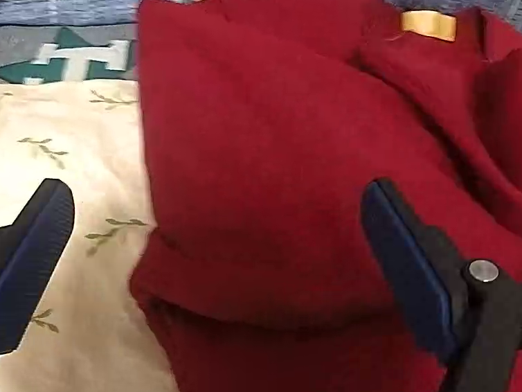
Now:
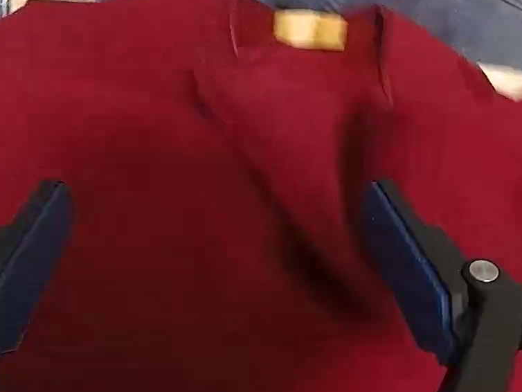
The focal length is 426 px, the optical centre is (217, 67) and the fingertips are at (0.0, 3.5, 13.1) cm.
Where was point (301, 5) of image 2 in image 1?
[422, 7]
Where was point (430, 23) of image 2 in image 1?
[520, 23]
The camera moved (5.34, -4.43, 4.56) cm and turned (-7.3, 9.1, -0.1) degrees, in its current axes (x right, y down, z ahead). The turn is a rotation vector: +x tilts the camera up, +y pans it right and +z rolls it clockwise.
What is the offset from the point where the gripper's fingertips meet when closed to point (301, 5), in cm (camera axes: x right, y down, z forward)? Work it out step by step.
Same point in image 1: (422, 7)
Lens distortion: too large to triangulate
Depth by eye ≈ 25.1 cm
Right of the camera = (x - centre x) · depth / focal length = (301 - 217) · 25.1 / 426 = 4.9 cm
Down from the camera = (y - centre y) · depth / focal length = (5 - 67) · 25.1 / 426 = -3.7 cm
Offset = (right, down, depth) - fingertips = (4.9, -3.7, 25.1) - (0.0, 3.5, 13.1) = (4.9, -7.2, 12.0) cm
Is that point where the fingertips would close? no
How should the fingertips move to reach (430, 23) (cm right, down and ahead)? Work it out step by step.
Same point in image 1: (520, 23)
Lens distortion: too large to triangulate
Depth by eye ≈ 27.7 cm
Right of the camera ≈ 15.2 cm
Down from the camera ≈ -3.2 cm
Offset = (right, down, depth) - fingertips = (15.2, -3.2, 27.7) - (0.0, 3.5, 13.1) = (15.2, -6.7, 14.6) cm
Is that point where the fingertips would close? no
